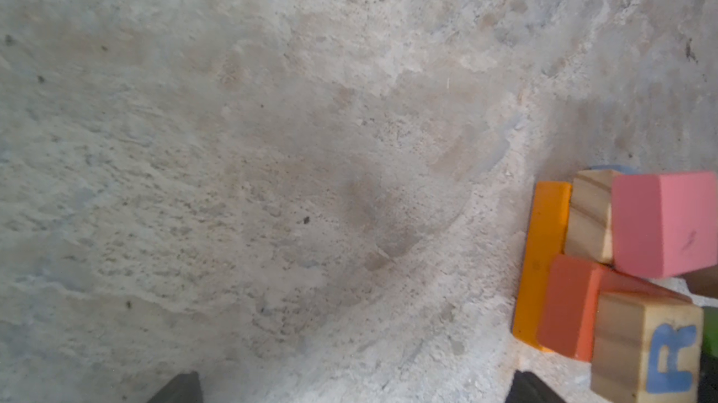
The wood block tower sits 9.4 cm from the gripper's fingertips.
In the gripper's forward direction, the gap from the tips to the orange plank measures 4.9 cm.
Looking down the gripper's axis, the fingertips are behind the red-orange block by 3.0 cm.
